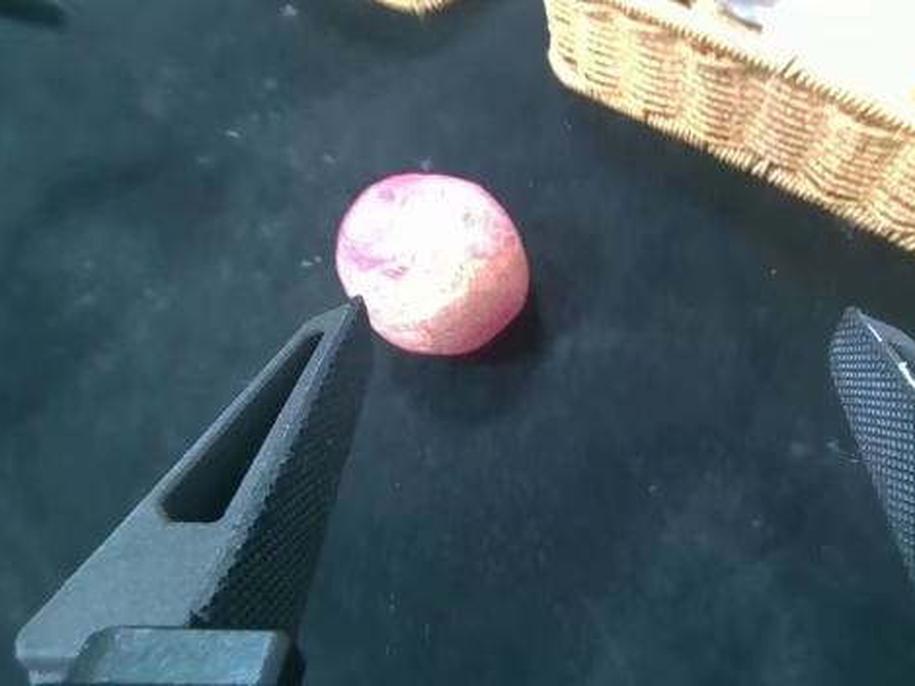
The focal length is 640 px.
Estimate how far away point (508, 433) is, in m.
0.259
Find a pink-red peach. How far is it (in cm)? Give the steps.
Location: (430, 264)
Edges: (362, 192), (500, 330)
Span in pixels = √((500 − 362)² + (330 − 192)²) = 195 px
True span ≈ 7.2 cm
Depth = focal length × true span / span in pixels = 640 × 7.2 / 195 = 23.6 cm
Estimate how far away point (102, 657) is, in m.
0.063
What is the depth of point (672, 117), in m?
0.285
